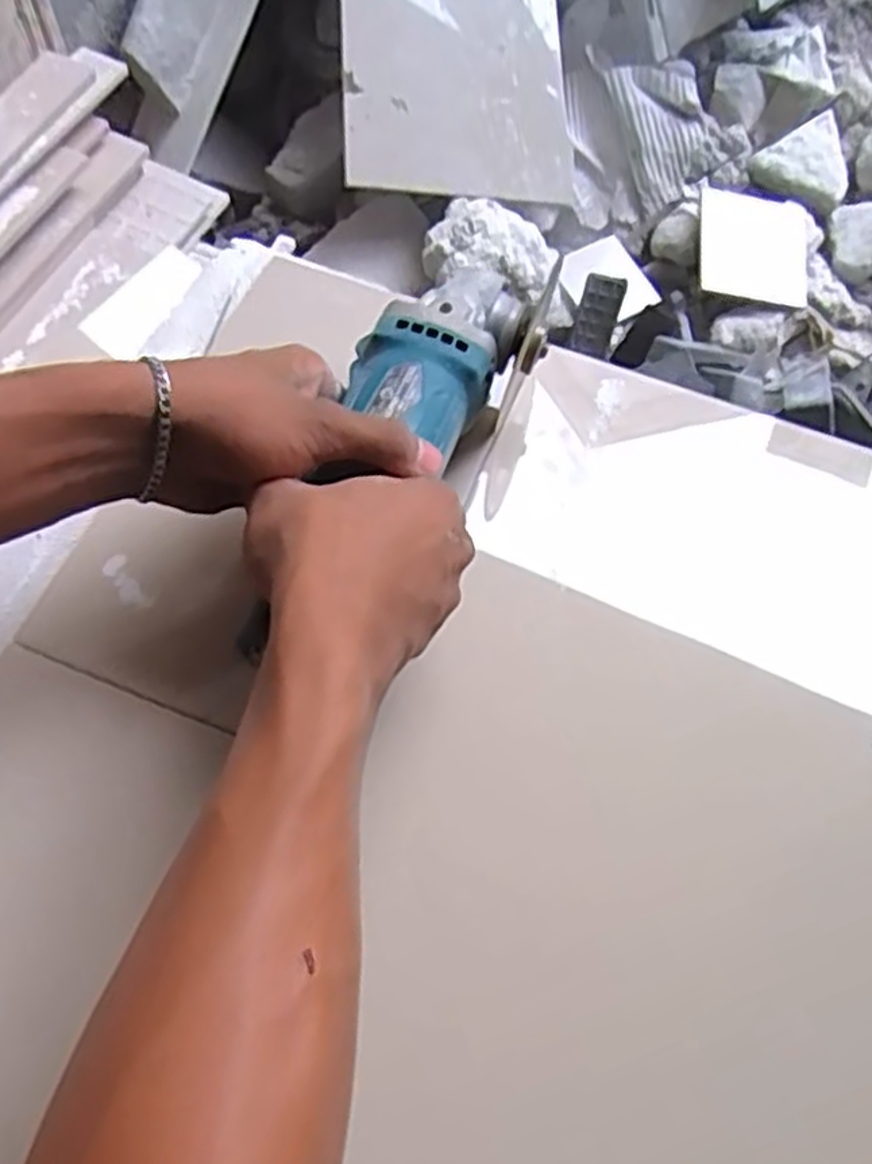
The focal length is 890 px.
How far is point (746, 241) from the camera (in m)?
0.767
